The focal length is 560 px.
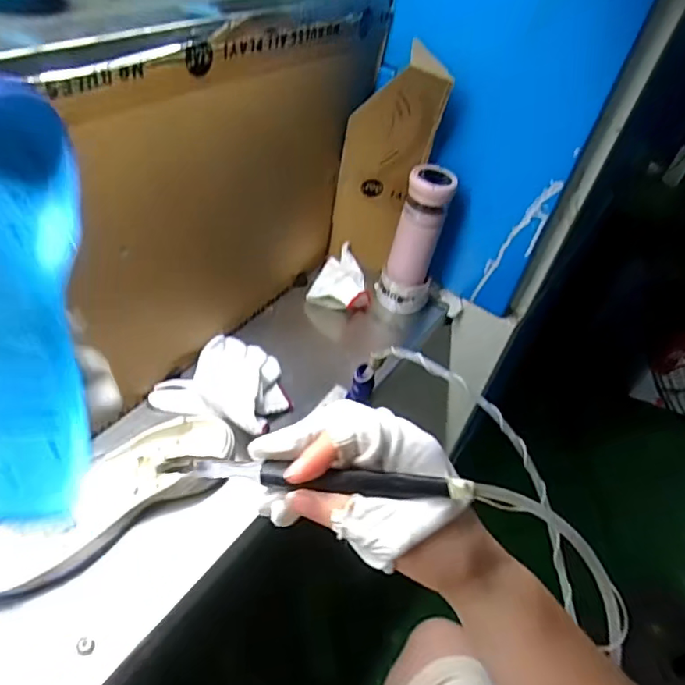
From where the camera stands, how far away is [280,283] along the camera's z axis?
91.7 centimetres

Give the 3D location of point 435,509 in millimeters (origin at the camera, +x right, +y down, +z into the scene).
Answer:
(47, 85, 286)

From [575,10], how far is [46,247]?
696 mm

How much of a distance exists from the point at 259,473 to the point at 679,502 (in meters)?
1.698

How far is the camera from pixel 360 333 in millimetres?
935

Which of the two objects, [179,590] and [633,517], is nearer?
[179,590]

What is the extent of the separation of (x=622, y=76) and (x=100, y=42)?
62.2cm

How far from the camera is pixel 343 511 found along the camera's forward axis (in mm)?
285

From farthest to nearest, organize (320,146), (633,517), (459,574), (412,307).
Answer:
(633,517), (412,307), (320,146), (459,574)

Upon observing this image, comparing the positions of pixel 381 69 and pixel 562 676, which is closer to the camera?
pixel 562 676

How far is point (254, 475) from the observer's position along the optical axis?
0.306 meters

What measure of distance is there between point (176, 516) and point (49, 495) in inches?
14.58

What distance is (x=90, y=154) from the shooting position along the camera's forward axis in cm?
48.4

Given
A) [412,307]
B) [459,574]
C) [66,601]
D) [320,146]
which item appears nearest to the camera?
[459,574]

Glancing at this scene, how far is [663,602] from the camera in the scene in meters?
1.747

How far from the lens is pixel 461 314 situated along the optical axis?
1004 mm

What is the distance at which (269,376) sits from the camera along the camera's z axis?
768 mm

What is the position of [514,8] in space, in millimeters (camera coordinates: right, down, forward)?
(228, -442, 743)

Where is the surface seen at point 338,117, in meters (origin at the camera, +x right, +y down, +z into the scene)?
(-0.006, -0.318, 0.791)

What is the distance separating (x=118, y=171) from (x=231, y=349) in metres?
0.330

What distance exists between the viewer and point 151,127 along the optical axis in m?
0.526

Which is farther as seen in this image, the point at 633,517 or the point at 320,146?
the point at 633,517

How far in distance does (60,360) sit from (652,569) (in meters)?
1.949
